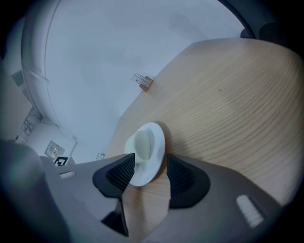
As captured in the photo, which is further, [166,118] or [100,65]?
[100,65]

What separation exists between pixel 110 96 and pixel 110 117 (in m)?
0.28

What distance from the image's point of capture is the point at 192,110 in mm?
115

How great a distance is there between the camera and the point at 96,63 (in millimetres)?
360

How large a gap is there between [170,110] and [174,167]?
122 millimetres

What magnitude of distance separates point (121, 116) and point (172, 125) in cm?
68.9

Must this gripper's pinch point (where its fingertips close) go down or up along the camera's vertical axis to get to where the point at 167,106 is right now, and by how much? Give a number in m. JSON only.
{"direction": "up", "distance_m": 0.086}

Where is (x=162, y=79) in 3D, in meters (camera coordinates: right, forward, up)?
(0.048, 0.304, 0.188)

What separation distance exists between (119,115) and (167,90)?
655 mm

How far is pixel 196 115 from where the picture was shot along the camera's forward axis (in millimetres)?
104

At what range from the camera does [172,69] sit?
0.27 m

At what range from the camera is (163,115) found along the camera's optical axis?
0.18m

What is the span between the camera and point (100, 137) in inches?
47.39

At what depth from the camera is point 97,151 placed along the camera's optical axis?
1803mm

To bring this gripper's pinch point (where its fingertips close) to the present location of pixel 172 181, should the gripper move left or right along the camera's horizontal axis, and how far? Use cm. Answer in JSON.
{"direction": "right", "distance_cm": 3.3}

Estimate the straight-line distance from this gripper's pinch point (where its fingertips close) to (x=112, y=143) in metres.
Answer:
0.52

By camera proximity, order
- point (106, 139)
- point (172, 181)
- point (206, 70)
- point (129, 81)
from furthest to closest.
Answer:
point (106, 139) → point (129, 81) → point (206, 70) → point (172, 181)

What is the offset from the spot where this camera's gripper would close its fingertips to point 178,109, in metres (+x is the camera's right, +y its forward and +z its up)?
(0.063, 0.038, 0.076)

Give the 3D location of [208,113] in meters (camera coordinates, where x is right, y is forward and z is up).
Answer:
(0.084, 0.090, 0.010)

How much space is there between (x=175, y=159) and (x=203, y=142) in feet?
0.14

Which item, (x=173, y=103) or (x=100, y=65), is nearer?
(x=173, y=103)

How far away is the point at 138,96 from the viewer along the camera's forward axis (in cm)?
51.8

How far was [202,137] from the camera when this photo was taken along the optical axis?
84mm

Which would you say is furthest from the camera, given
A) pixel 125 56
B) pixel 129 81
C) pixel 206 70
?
pixel 129 81

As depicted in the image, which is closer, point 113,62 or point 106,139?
point 113,62

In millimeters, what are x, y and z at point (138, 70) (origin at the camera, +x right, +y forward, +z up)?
(-92, 417, 330)

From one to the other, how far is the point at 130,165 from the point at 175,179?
0.189ft
